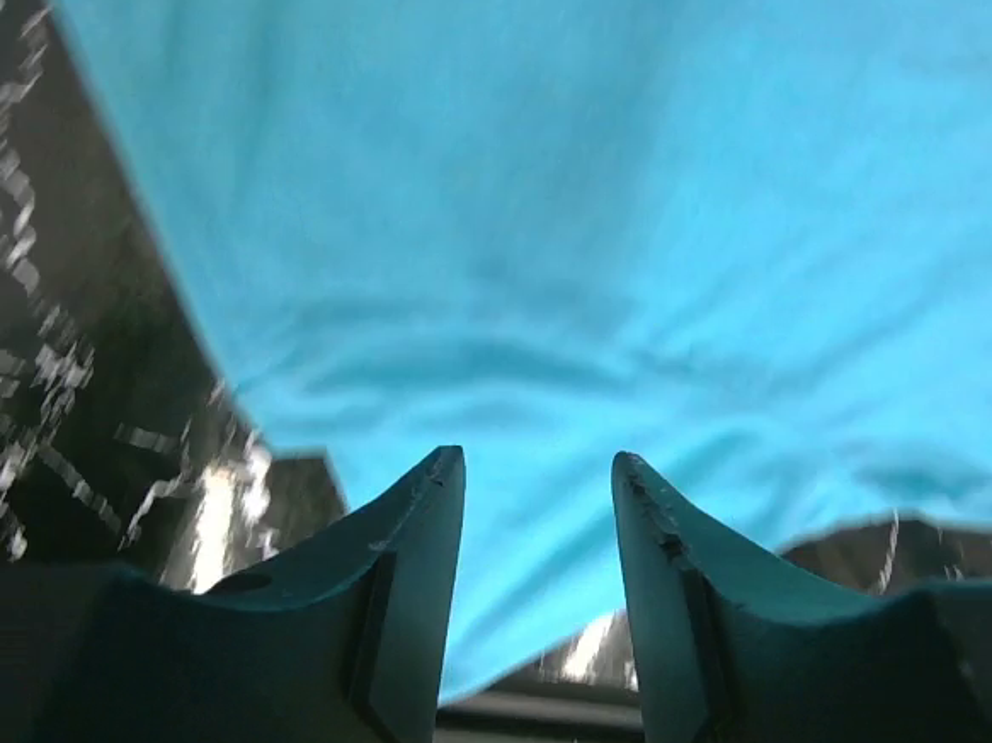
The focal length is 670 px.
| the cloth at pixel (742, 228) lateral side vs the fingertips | right |
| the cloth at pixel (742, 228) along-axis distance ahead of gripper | 7 cm |
